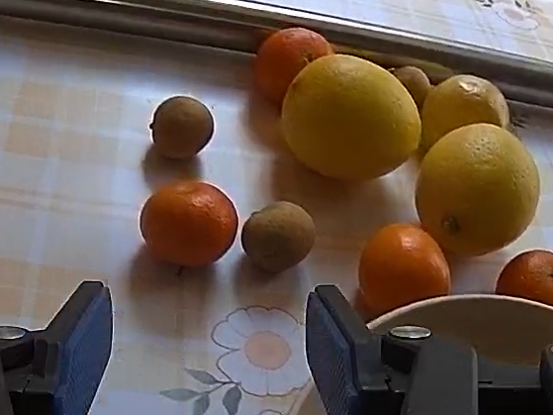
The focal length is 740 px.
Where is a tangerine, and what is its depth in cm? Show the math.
Position in the image: (188, 221)
Edges: (139, 224), (237, 224)
Size in the image = 237 - 139 = 98 px
Real size ~ 3.6 cm
Distance from the camera = focal length * real size / size in the image = 740 * 3.6 / 98 = 27.2 cm
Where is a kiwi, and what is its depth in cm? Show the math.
Position in the image: (278, 234)
Edges: (244, 254), (312, 219)
Size in the image = sqrt((312 - 244)**2 + (254 - 219)**2) = 76 px
Real size ~ 2.9 cm
Distance from the camera = focal length * real size / size in the image = 740 * 2.9 / 76 = 28.2 cm
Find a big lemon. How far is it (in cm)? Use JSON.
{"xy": [351, 114], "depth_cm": 30.7}
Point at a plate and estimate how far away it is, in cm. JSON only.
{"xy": [467, 307], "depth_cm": 26.0}
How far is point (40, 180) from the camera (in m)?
0.30
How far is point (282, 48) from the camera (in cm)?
35.2
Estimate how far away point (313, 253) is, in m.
0.30
